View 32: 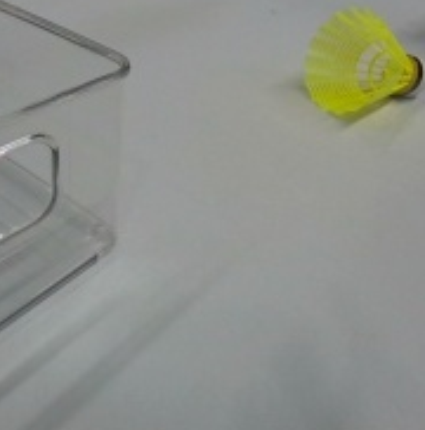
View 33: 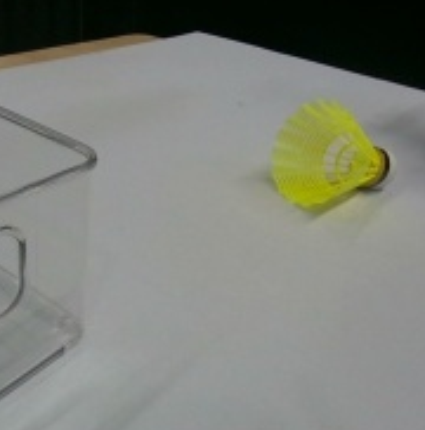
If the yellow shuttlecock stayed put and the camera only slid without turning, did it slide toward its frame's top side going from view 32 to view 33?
yes
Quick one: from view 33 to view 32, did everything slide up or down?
up
